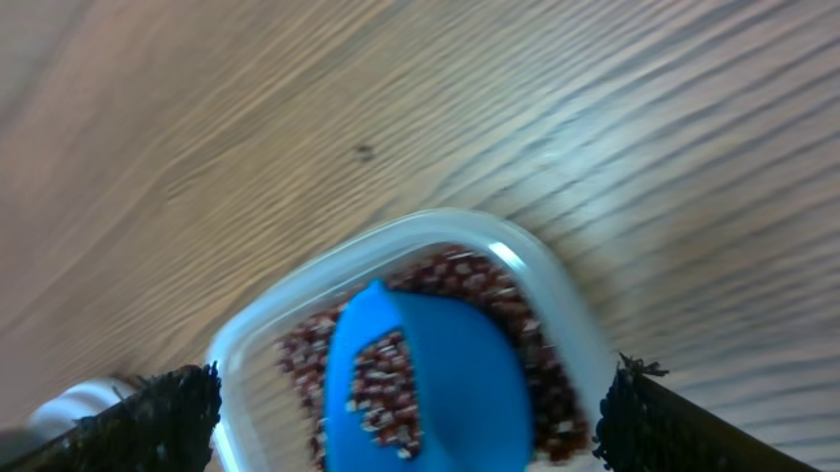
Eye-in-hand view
Robot self-check: advance 7 cm in gripper direction; still short of the blue scoop near 474,401?

no

Check whether the end effector's approach axis comes within 2 cm of the blue scoop near 474,401.

no

